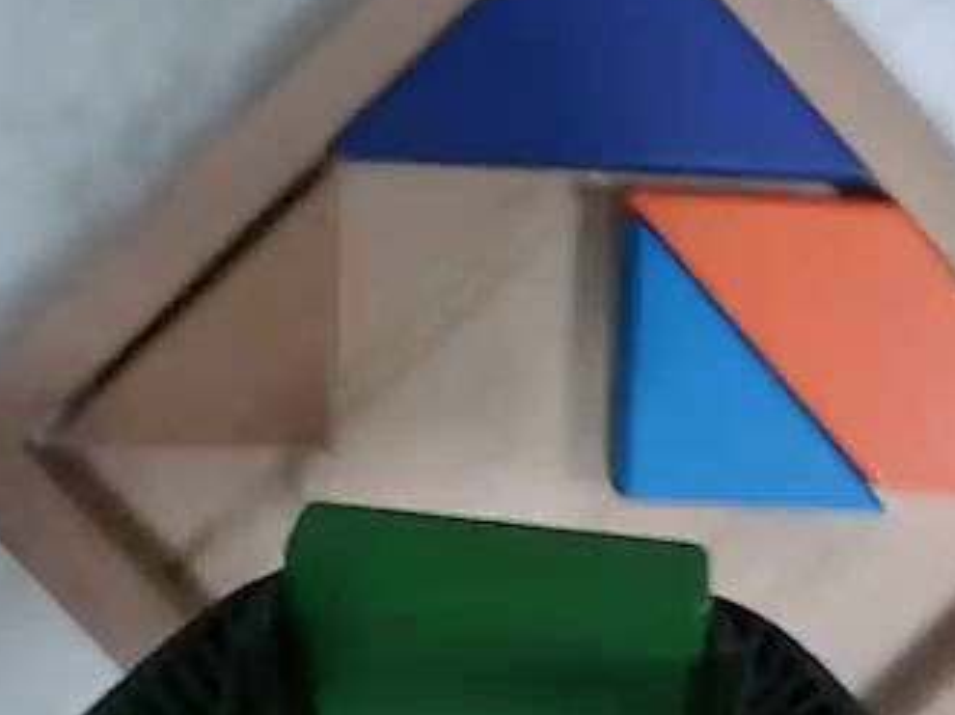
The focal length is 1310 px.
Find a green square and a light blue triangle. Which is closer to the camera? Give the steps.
Green square: pixel (493, 693), depth ~ 12.0 cm
Light blue triangle: pixel (695, 403), depth ~ 17.6 cm
Depths: 12.0 < 17.6
Closer: green square
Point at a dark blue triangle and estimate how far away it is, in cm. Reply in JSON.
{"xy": [594, 44], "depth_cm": 17.0}
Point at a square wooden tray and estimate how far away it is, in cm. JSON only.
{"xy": [33, 432], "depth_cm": 17.4}
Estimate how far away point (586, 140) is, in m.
0.172
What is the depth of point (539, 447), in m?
0.181
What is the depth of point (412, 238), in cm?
17.7
